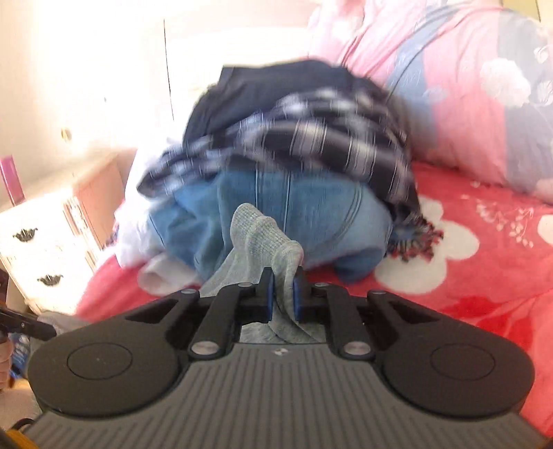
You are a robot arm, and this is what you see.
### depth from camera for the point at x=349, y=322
72 millimetres

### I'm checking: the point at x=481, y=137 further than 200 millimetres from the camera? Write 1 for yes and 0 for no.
1

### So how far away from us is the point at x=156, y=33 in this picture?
690 millimetres

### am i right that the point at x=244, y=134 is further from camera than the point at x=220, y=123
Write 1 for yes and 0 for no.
0

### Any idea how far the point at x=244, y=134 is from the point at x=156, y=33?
854 millimetres

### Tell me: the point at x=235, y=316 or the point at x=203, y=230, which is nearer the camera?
the point at x=235, y=316

